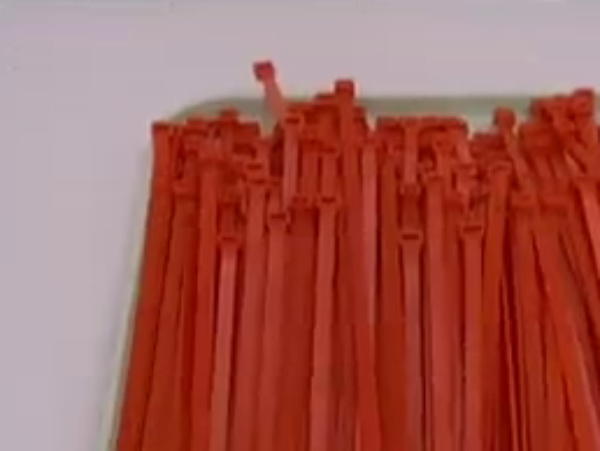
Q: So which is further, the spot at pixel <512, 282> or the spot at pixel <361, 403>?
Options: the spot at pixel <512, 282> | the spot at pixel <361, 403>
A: the spot at pixel <512, 282>
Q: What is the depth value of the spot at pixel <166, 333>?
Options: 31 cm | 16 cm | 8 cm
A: 31 cm
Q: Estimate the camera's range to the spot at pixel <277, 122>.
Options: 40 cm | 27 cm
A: 40 cm
